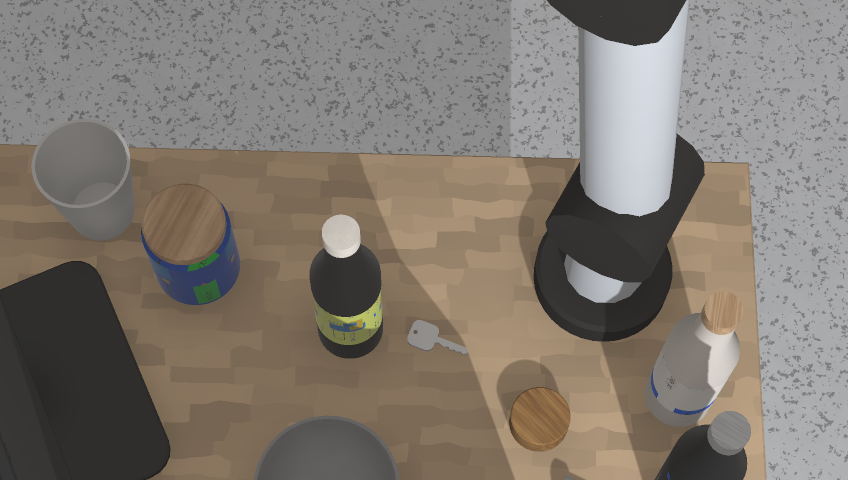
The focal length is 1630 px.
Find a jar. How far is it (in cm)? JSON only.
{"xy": [190, 244], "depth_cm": 140.1}
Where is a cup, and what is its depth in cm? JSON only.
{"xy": [87, 177], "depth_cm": 152.7}
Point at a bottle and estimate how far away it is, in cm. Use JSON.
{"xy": [710, 451], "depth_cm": 124.4}
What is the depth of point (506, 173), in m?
1.552
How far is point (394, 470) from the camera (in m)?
1.392
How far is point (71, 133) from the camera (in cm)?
146.1
